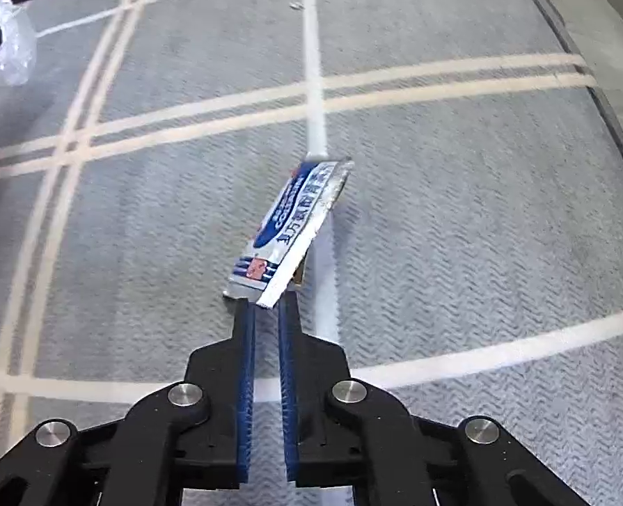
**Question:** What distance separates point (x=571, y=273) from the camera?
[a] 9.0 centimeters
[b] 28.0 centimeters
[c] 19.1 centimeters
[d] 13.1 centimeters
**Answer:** d

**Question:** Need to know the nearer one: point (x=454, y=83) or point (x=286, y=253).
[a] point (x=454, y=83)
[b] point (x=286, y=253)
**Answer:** b

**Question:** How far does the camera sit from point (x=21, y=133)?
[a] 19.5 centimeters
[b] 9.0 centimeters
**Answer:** a

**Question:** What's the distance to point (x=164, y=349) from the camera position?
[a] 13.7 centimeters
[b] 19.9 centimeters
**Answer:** a

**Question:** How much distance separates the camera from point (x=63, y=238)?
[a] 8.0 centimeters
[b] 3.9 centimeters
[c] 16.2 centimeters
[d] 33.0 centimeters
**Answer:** c

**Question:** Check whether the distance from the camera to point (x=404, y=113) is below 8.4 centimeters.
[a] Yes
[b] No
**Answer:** b

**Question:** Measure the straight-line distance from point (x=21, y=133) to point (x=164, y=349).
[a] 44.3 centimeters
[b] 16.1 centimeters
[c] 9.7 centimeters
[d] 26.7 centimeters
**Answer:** b

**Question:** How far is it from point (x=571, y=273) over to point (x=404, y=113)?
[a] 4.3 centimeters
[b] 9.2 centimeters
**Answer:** b

